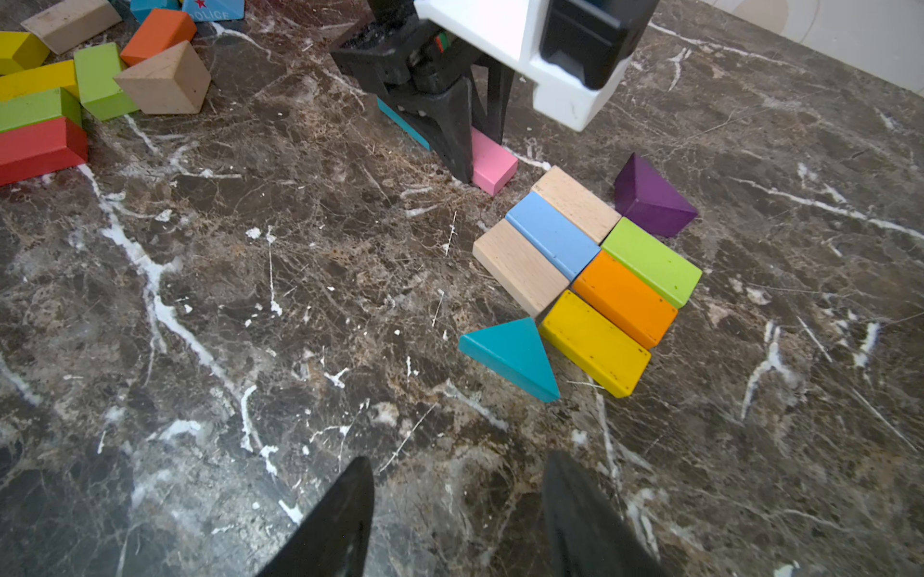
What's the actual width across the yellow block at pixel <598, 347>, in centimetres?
3.2cm
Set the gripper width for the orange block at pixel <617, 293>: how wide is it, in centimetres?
3.2cm
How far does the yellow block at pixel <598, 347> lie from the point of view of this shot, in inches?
7.4in
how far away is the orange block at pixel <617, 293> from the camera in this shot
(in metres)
0.202m
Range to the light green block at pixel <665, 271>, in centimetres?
20.9cm
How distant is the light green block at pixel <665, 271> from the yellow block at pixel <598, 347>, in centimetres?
7.0cm
